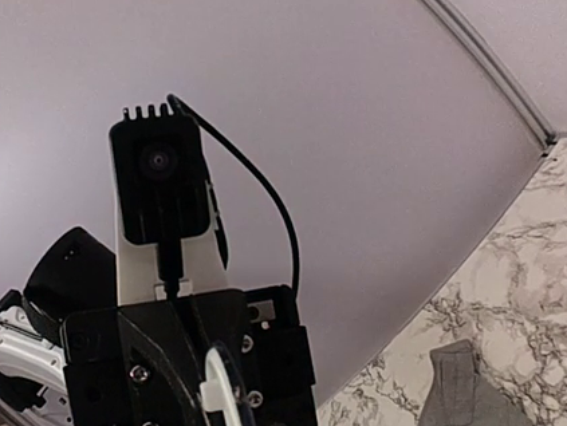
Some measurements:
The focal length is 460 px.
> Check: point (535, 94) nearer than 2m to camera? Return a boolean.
true
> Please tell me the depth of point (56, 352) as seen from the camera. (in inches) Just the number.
13.5
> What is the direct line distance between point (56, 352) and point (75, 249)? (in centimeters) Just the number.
15.7
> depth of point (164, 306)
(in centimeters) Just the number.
16.0
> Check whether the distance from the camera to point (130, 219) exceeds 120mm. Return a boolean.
true
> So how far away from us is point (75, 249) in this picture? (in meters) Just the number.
0.243
